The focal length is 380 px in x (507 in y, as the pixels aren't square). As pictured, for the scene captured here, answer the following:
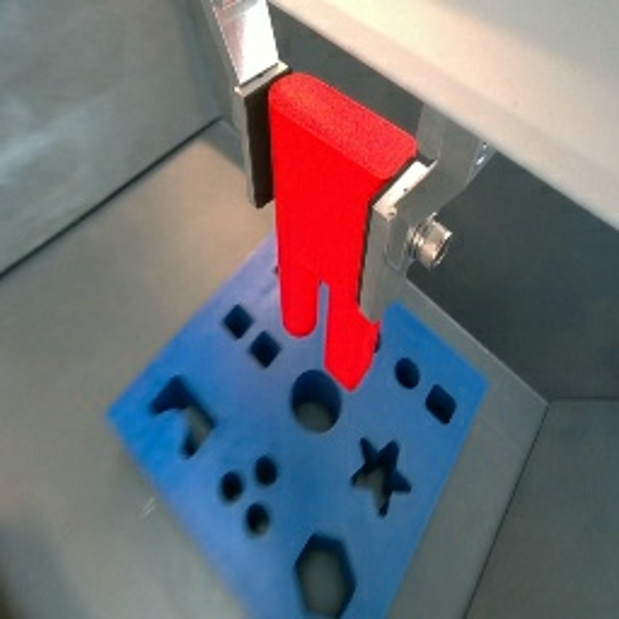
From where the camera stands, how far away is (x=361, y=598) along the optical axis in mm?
252

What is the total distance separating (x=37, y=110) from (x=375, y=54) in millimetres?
477

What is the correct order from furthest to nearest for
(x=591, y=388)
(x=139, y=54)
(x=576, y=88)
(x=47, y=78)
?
(x=139, y=54) > (x=47, y=78) > (x=591, y=388) > (x=576, y=88)

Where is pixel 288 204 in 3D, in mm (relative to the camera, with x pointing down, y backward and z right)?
(-31, -147, -5)

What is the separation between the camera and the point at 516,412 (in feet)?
1.216

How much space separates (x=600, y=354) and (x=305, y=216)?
0.330 m

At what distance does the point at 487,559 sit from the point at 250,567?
0.199 metres

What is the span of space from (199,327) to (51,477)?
0.158 m

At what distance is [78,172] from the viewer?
17.41 inches

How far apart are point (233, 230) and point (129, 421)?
0.705ft

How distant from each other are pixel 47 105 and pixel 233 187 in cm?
21.8

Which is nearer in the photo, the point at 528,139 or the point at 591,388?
the point at 528,139

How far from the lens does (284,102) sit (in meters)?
0.127

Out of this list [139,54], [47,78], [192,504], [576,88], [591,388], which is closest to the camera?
[576,88]

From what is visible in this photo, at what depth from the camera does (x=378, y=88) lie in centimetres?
37.8

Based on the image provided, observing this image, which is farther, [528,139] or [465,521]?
[465,521]

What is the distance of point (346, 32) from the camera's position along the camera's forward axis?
8.7cm

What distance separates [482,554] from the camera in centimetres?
31.3

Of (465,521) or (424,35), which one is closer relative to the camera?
(424,35)

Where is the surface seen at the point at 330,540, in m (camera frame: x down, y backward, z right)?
(0.127, -0.276, 0.020)

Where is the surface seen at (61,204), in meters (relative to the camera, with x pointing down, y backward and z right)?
(-0.091, -0.432, -0.279)

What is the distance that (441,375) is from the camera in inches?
12.88

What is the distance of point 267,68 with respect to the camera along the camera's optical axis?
132 millimetres
